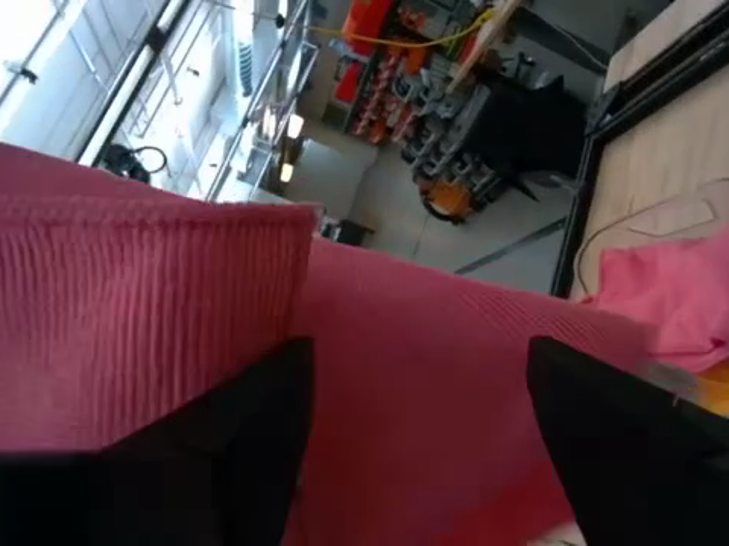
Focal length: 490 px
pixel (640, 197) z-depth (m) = 0.56
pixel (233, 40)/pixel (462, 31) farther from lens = pixel (233, 40)
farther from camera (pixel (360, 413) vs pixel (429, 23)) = pixel (429, 23)
